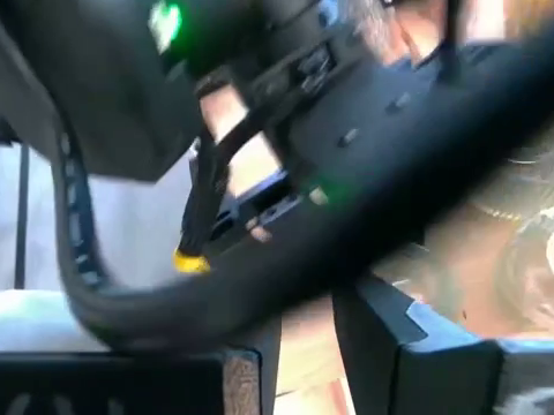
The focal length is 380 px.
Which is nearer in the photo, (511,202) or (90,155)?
(90,155)

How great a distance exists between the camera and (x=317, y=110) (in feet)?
0.455

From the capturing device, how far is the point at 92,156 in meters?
0.105

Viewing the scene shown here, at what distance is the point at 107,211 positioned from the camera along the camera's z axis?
1.715 m

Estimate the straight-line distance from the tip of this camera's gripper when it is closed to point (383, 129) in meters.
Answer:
0.051

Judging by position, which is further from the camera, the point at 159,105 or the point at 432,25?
the point at 432,25

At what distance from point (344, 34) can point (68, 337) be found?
3.172 ft

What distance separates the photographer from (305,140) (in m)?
0.134

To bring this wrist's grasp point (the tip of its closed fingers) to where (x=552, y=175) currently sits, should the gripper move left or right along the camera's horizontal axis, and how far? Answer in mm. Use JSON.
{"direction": "right", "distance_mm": 132}

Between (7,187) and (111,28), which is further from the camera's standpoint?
(7,187)

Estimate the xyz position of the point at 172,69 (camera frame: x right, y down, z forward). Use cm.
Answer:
(-2.9, -3.8, 10.1)

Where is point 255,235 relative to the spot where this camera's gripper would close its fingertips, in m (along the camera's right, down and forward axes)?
(-0.019, -0.005, 0.066)

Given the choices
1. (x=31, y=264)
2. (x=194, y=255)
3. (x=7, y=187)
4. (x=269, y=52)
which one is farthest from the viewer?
(x=7, y=187)

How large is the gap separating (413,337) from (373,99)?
0.298 ft

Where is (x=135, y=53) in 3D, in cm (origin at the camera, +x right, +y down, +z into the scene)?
(-3.3, -3.6, 8.7)

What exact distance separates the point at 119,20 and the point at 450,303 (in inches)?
9.85

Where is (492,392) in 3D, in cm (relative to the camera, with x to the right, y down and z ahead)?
(2.2, 1.9, 3.9)

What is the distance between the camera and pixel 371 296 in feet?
0.253

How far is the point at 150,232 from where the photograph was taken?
1576 mm

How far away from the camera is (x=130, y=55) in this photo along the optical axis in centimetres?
8.6

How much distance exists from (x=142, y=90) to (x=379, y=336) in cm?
7.8

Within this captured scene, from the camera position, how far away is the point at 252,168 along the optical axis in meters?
0.344

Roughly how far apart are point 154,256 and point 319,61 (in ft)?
4.909

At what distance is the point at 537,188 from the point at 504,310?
85mm

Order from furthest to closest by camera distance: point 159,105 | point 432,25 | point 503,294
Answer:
1. point 432,25
2. point 503,294
3. point 159,105

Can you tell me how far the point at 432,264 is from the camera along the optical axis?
0.862ft

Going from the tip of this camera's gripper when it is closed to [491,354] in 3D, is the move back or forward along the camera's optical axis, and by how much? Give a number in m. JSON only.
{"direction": "back", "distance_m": 0.070}
